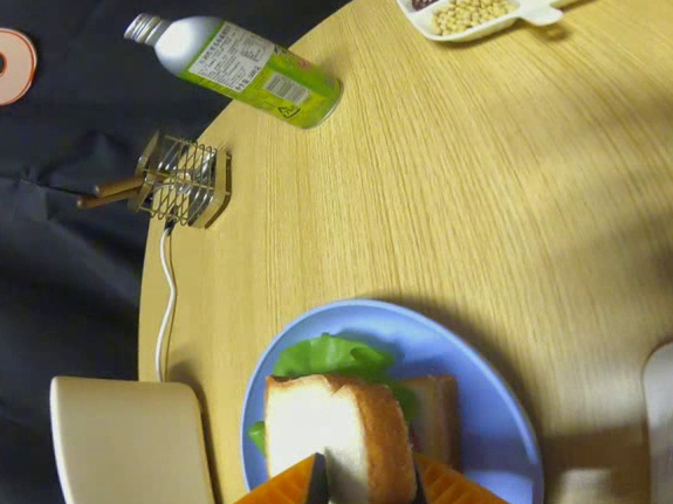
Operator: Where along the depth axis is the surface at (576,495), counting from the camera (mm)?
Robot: approximately 105 mm
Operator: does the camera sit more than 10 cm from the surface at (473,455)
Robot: yes
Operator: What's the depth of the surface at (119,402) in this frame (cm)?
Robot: approximately 28.5 cm
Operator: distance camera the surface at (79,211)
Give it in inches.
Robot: approximately 32.3 in
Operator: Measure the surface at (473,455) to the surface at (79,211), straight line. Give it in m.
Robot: approximately 1.019 m
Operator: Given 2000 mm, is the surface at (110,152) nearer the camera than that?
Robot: yes
